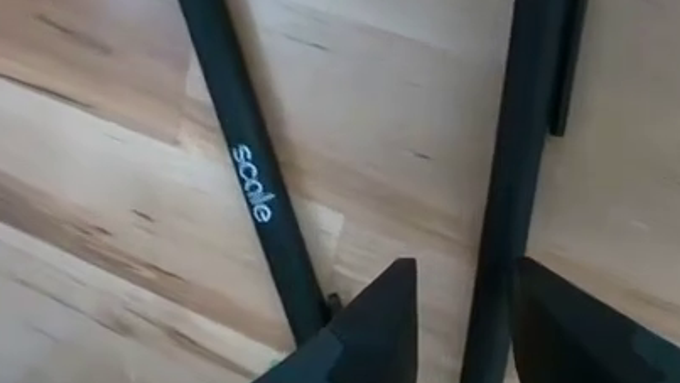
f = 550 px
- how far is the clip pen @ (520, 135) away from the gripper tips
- approximately 0.031 m
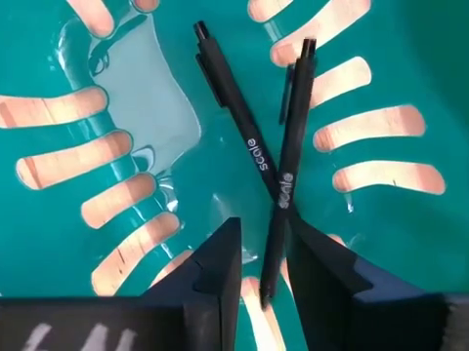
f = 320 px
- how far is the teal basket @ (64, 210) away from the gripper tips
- approximately 0.086 m
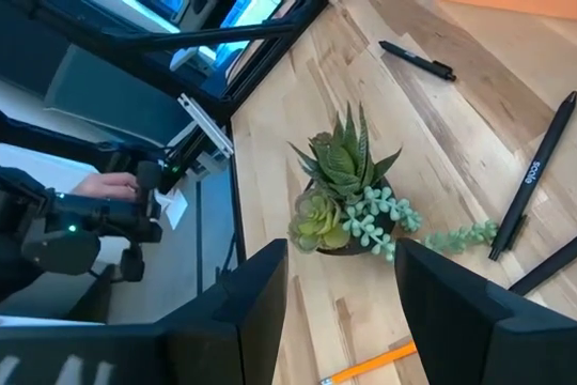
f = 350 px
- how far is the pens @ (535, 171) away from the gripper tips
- approximately 0.225 m
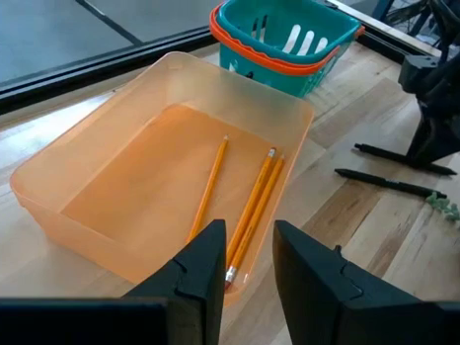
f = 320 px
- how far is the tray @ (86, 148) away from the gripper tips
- approximately 0.239 m
